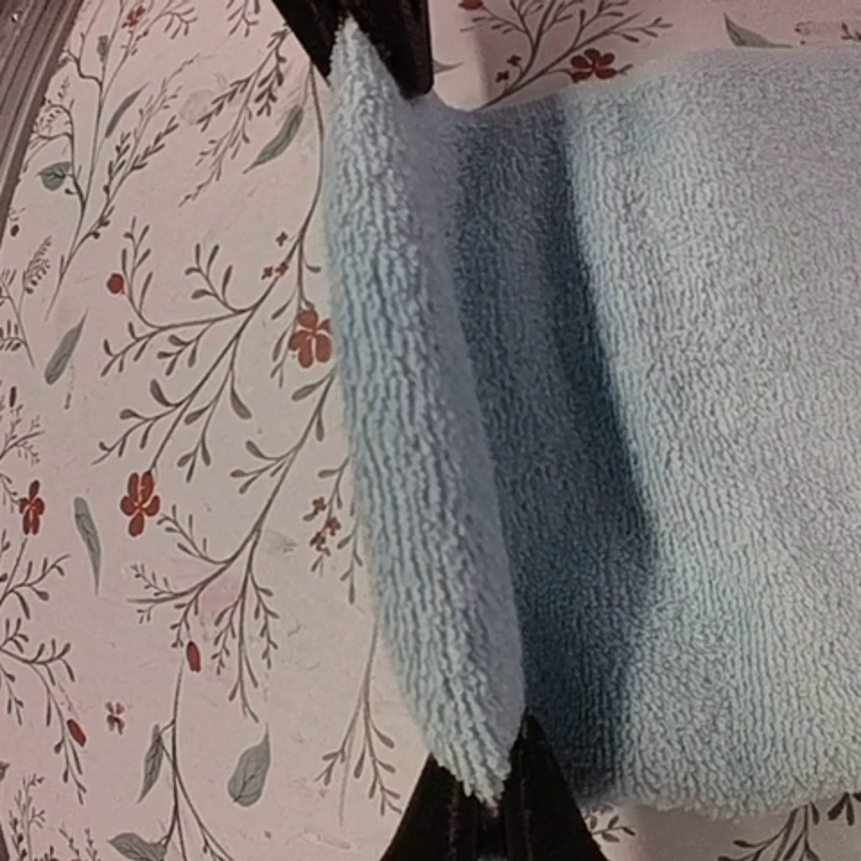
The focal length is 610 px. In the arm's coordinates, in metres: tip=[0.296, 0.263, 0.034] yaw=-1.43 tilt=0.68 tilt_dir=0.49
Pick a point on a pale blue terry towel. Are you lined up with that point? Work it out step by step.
Pale blue terry towel: at (698, 327)
Where the gripper would land if lowered straight down: (528, 697)
Error right in the picture ≈ 0.039 m
Error up in the picture ≈ 0.072 m
Picture right, in the arm's axes = (cos(yaw), sin(yaw)) = (cos(-1.43), sin(-1.43)) = (0.140, -0.990)
Picture up, in the arm's axes = (-sin(yaw), cos(yaw)) = (0.990, 0.140)
Move = error right · picture right + error up · picture up = 0.039 · (0.140, -0.990) + 0.072 · (0.990, 0.140) = (0.077, -0.029) m
Goal = tip + move = (0.296, 0.263) + (0.077, -0.029) = (0.373, 0.234) m
Distance to move = √(0.077² + (-0.029)²) = 0.082 m
Lined up (within 0.02 m)? 0.082 ≥ 0.02, so no
